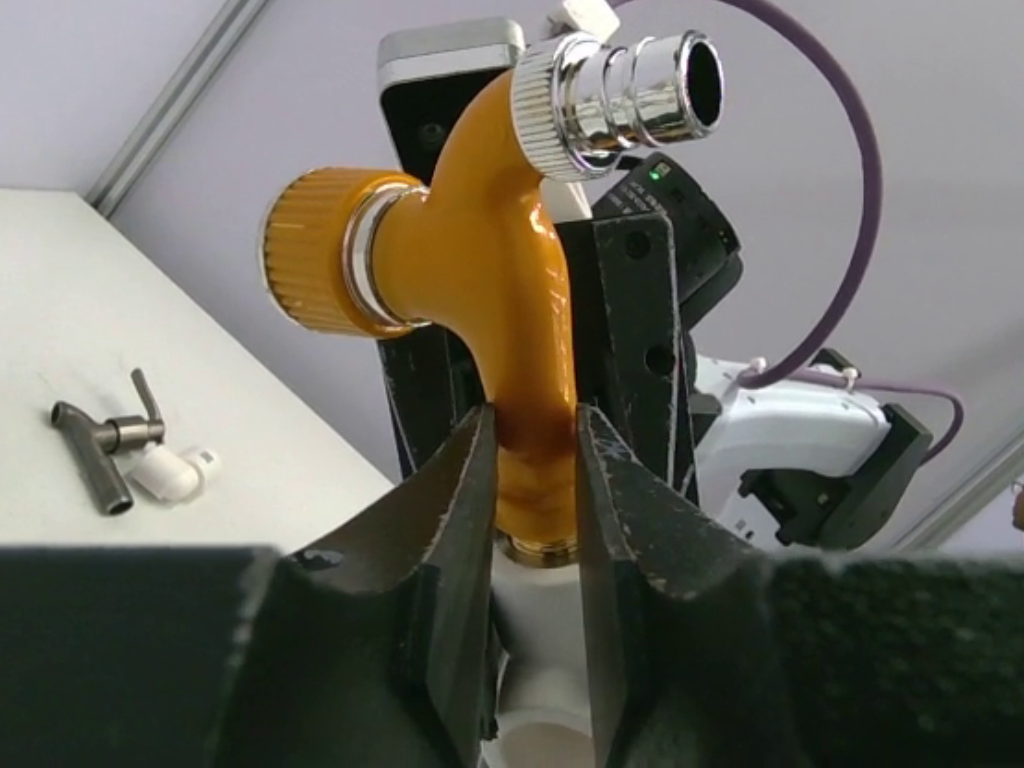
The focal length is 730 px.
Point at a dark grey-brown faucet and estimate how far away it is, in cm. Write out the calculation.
Position in the image: (93, 440)
Edges: (80, 461), (163, 426)
Size in pixels = √((163 − 80)² + (461 − 426)²) = 90 px
True size ≈ 6.7 cm
Distance from the camera = focal length × true size ÷ size in pixels = 730 × 6.7 ÷ 90 = 54.3 cm
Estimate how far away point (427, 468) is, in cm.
10.8
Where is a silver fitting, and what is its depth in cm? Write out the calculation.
Position in the image: (589, 102)
Edges: (514, 119), (722, 77)
Size in pixels = √((722 − 514)² + (119 − 77)²) = 212 px
True size ≈ 3.8 cm
Distance from the camera = focal length × true size ÷ size in pixels = 730 × 3.8 ÷ 212 = 13.1 cm
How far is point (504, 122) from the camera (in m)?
0.138
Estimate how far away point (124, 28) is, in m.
0.739
